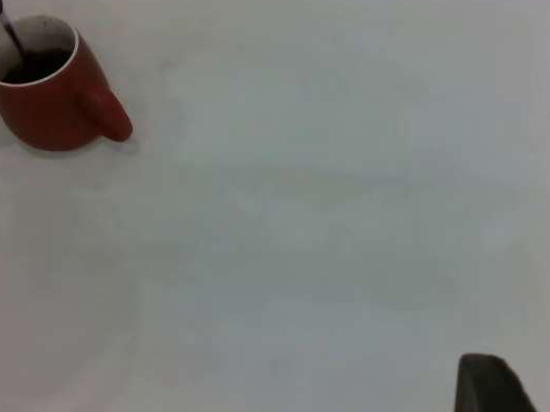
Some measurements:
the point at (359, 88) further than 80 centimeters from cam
no
